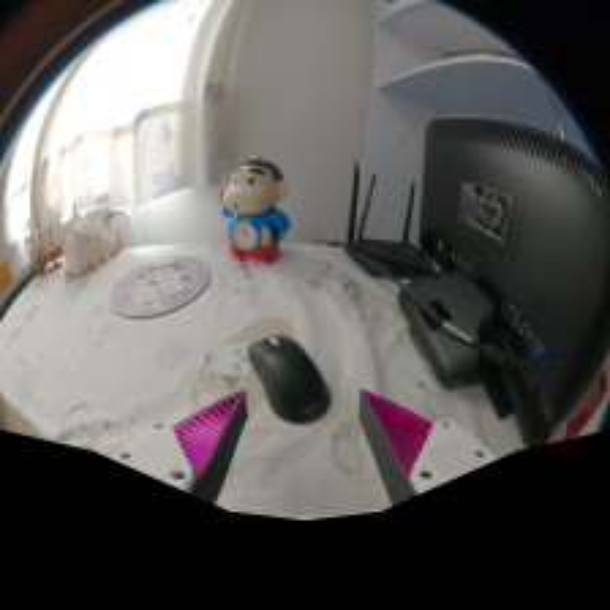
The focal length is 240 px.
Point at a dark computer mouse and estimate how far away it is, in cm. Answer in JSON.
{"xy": [295, 388], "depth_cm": 24.0}
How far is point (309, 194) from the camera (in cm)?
75.8
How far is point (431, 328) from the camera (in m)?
0.31
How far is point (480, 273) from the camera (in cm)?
27.7
